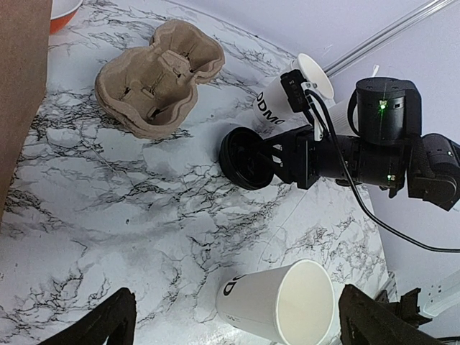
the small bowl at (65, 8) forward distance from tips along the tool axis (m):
0.226
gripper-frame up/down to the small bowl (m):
up: 0.202
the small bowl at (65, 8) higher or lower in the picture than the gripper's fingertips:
higher
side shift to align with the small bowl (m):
left: 0.229
